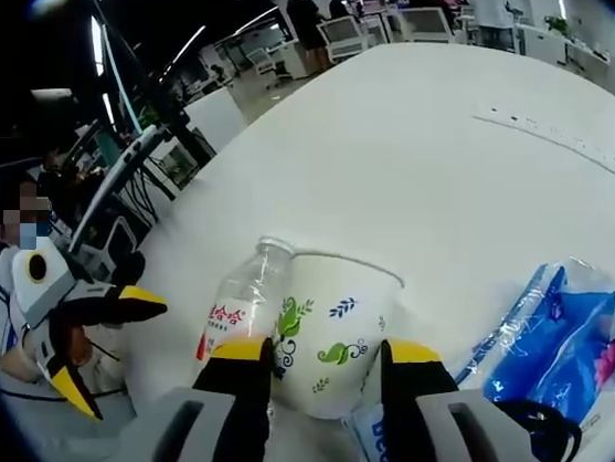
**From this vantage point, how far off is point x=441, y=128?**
9.3 in.

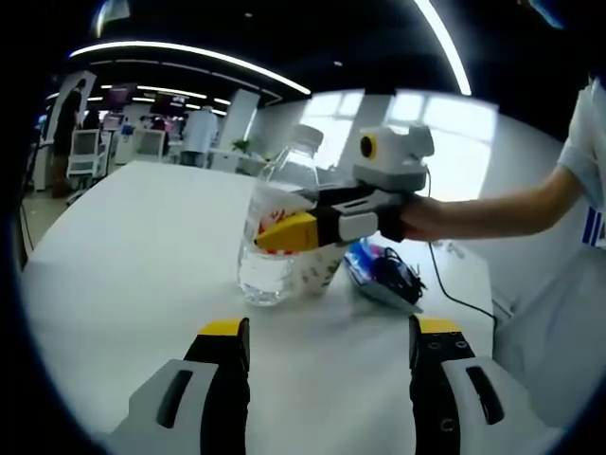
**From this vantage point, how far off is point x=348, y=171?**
128.3 in.

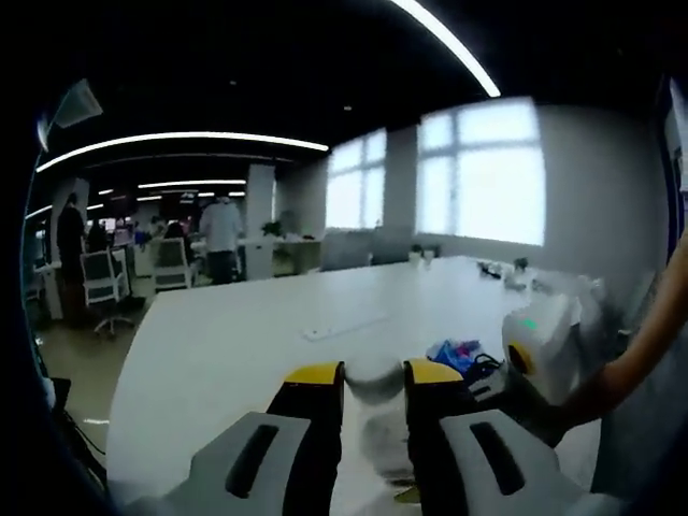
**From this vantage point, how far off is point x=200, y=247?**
93.0 in.

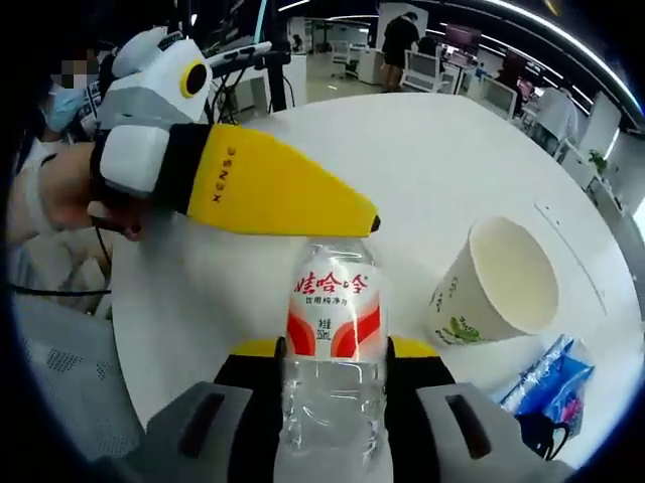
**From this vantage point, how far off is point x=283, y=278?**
6.3 in.

